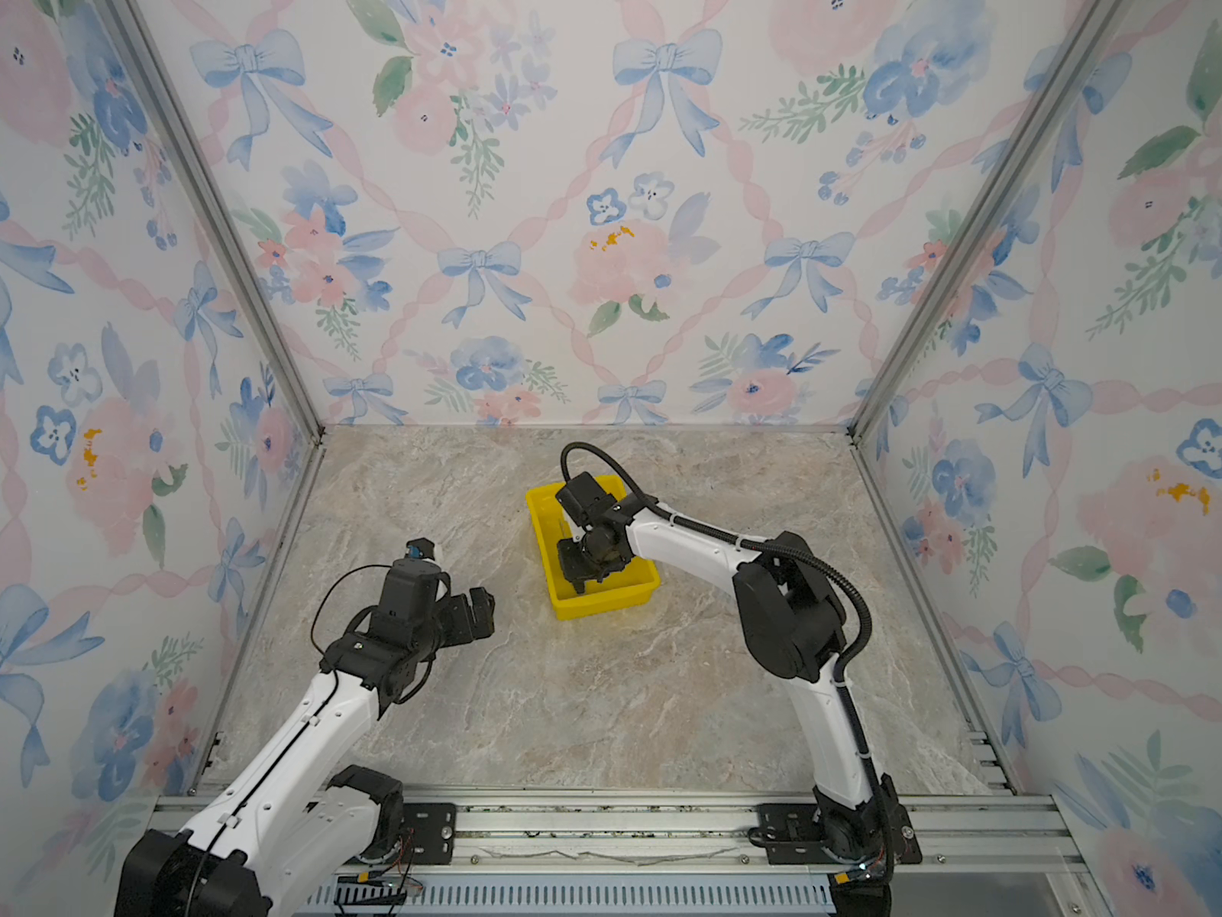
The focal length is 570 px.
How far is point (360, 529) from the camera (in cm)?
107.1
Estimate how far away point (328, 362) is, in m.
1.135
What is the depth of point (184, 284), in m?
0.859
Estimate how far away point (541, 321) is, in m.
1.063
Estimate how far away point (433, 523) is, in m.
1.077
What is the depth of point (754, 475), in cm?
115.1
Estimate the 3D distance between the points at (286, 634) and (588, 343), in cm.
74.3
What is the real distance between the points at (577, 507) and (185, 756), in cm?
68.8
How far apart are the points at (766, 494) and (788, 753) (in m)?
0.478
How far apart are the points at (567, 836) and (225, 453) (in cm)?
79.5
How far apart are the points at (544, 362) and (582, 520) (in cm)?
43.7
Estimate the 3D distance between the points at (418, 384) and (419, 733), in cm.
67.1
